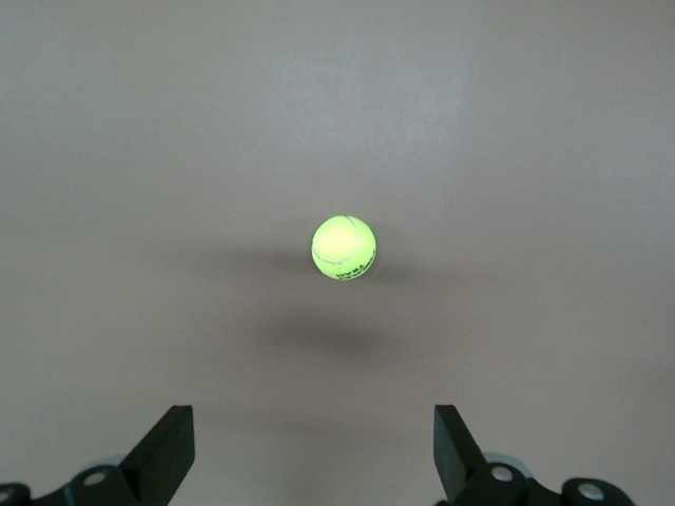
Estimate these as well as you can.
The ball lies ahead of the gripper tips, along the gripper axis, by 243 mm.
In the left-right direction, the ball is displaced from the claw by 12 mm to the right.
